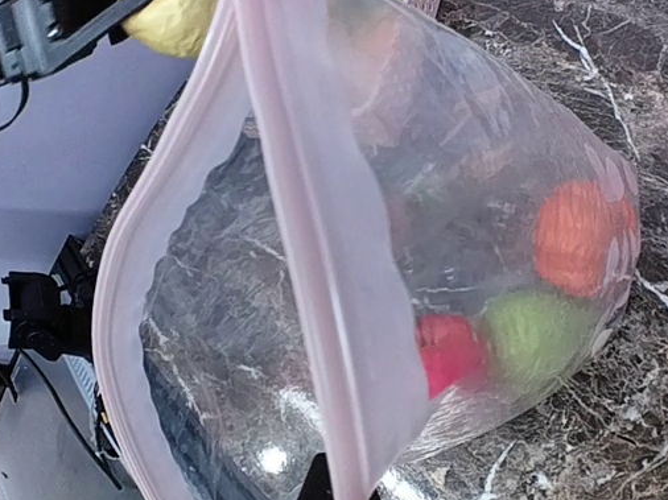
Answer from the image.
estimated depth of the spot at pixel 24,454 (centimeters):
56.8
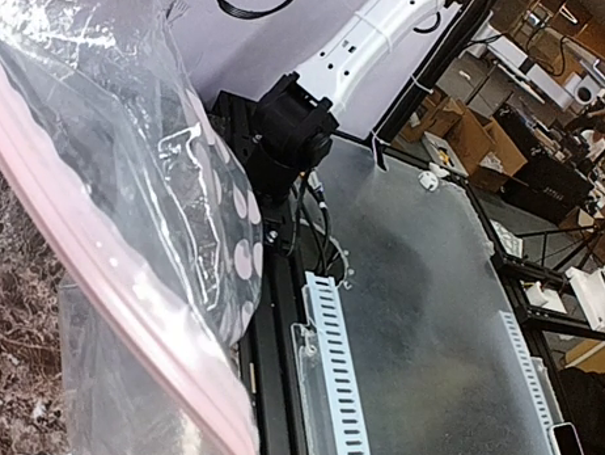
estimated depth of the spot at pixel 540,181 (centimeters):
329.7
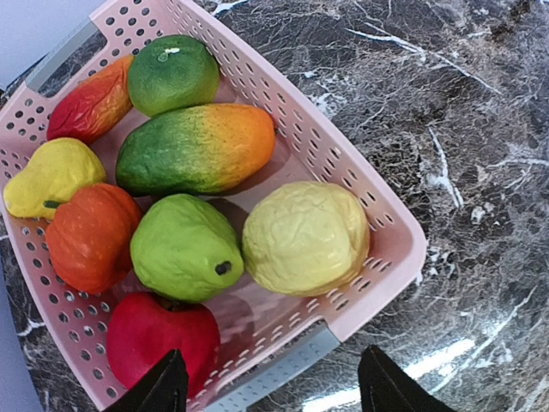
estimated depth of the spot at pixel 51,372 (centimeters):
22.3
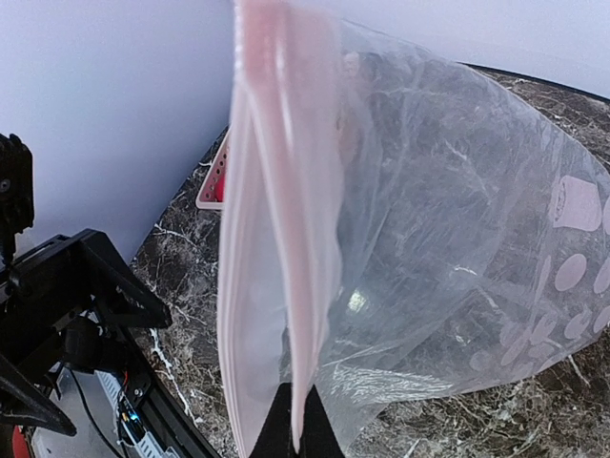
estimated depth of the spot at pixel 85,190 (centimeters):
55.1
